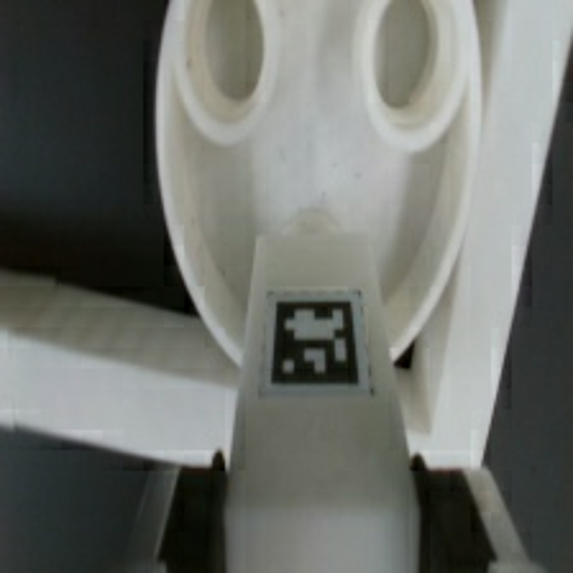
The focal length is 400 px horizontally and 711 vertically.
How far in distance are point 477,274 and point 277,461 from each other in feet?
0.30

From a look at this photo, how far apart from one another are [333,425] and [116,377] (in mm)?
99

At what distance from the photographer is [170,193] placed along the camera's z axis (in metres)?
0.13

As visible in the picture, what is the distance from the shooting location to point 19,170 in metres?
0.16

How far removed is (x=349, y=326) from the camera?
89 millimetres

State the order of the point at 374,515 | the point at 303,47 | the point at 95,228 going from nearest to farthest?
the point at 374,515, the point at 303,47, the point at 95,228

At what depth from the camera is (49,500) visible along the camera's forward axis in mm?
191

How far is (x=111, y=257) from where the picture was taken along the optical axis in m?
0.17

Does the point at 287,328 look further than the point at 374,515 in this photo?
Yes

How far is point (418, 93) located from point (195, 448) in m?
0.11

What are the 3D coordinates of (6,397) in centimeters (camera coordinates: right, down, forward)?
(-10.3, 2.4, 14.7)

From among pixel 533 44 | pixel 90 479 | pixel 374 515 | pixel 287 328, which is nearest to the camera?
pixel 374 515

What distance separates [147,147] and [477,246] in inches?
4.81

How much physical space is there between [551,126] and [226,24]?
10.7 centimetres

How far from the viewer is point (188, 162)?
0.14 m

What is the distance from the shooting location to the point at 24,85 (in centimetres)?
15.5

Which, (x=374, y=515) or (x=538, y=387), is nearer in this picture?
(x=374, y=515)

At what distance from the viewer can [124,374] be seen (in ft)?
0.47

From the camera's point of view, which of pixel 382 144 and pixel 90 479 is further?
pixel 90 479

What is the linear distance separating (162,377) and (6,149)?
0.274 feet

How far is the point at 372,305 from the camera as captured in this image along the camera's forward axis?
93 mm

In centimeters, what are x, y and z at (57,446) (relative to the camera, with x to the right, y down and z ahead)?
(-10.6, 4.2, 18.5)

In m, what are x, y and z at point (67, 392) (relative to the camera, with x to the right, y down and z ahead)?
(-0.080, 0.022, 0.146)
